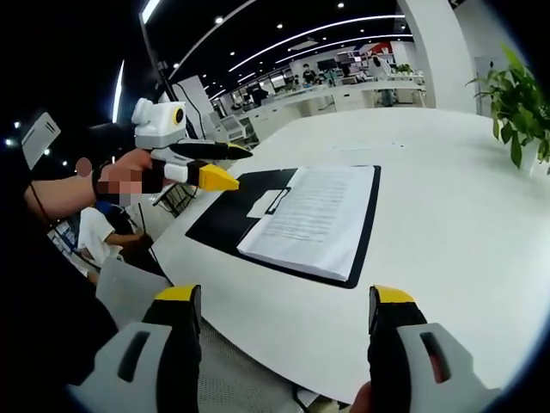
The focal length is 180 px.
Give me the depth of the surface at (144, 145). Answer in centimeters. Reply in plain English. From the viewpoint of this photo, the surface at (144, 145) is 19 centimeters away.
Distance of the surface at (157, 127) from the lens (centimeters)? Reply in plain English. From the lens, the surface at (157, 127) is about 18 centimeters away.
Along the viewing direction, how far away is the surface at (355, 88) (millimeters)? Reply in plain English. In camera coordinates, the surface at (355, 88) has a depth of 1992 millimeters.
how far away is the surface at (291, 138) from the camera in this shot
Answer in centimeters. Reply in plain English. The estimated depth of the surface at (291, 138) from the camera is 81 centimeters.
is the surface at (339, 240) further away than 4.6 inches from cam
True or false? true
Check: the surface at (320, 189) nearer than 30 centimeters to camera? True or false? false
